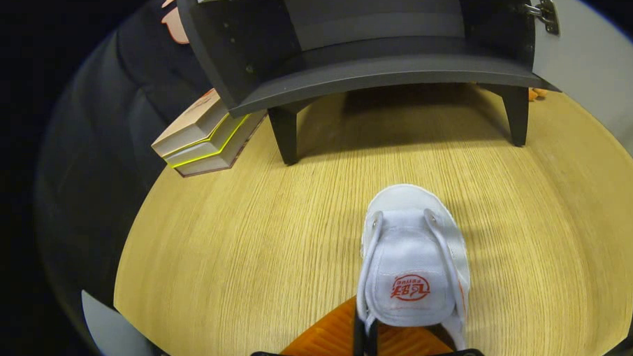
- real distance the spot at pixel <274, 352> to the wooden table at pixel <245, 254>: 0.129 meters
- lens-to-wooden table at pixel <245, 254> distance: 0.244 meters
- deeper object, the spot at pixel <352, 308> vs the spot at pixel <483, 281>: the spot at pixel <483, 281>
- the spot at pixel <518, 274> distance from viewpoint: 0.121 meters
